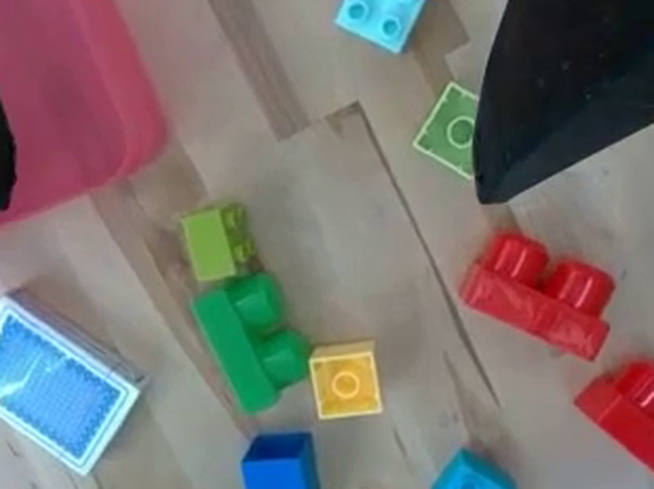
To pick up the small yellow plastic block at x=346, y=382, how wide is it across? 3 cm.
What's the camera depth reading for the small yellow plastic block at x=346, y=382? 34 cm.
